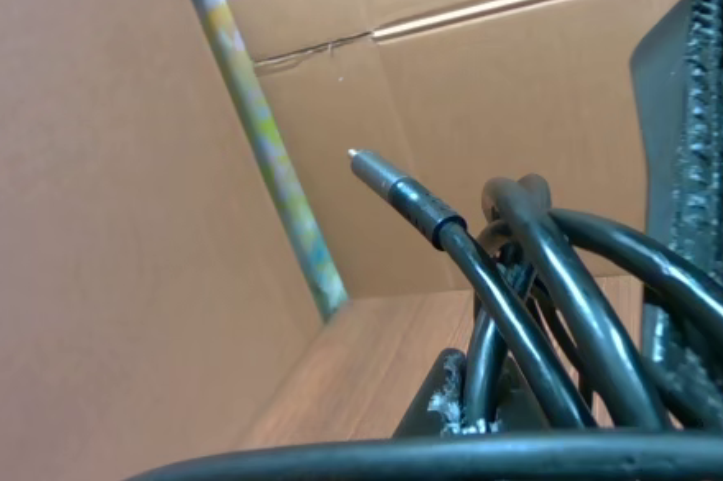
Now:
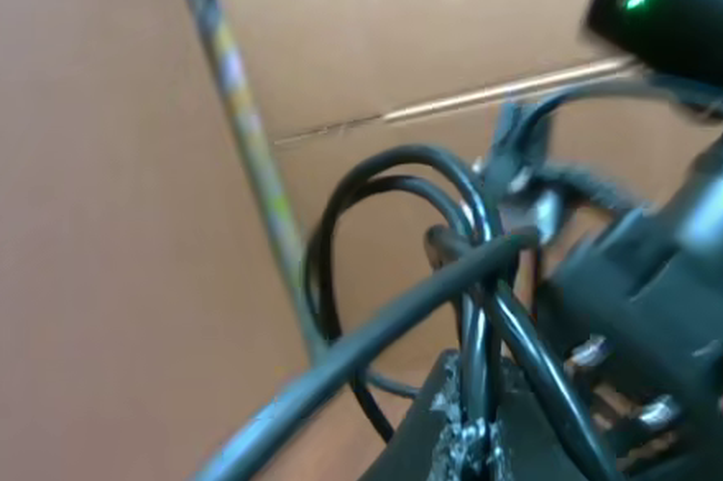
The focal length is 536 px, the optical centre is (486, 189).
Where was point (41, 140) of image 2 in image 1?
[3, 57]
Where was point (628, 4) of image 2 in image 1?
moved
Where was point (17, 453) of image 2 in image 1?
[13, 371]
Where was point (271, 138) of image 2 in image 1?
[256, 60]
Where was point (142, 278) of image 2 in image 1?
[126, 202]
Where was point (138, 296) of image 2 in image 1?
[124, 220]
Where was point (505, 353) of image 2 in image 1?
on the gripper
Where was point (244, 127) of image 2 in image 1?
[226, 47]
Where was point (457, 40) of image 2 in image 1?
out of view
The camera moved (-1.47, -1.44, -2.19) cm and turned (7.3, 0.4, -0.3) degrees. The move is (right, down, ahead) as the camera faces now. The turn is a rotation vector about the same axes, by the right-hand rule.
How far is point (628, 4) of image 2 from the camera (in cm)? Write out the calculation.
Same point in image 1: it moved, so can't triangulate
Estimated depth ~ 19.4 cm
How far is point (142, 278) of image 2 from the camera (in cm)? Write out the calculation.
Same point in image 1: (126, 202)
Lens distortion: small
With the camera's turn undone = (126, 202) rotated by (-7.3, -0.4, 0.3) degrees = (116, 269)
Shift in x = 116 - 142 = -26 px
Pixels from centre = 116 - 486 = -370 px
Depth = (focal length * move right - pixels from centre * move ahead) / shift = (536 * (-1.47) - (-370) * (-2.19)) / (-26) = (-787.92 - 810.3) / (-26) = -1598.22 / (-26) = 61.5 cm
